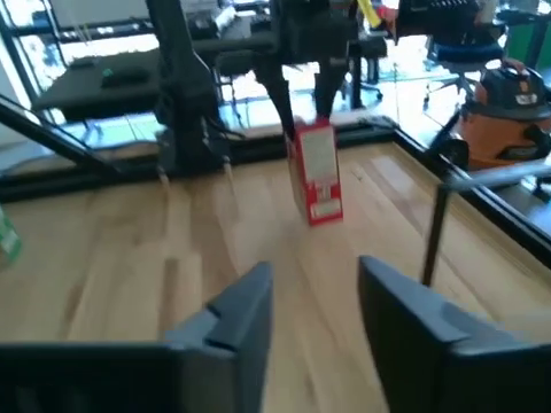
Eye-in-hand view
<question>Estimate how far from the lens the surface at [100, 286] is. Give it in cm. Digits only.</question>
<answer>42.6</answer>
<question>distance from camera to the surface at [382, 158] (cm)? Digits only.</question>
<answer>63.4</answer>
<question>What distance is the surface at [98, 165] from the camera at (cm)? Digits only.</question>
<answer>61.0</answer>
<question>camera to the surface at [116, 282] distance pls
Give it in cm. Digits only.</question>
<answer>42.8</answer>
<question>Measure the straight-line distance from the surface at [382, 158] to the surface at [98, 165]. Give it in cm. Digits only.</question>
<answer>47.3</answer>
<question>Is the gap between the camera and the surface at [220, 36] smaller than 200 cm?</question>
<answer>Yep.</answer>
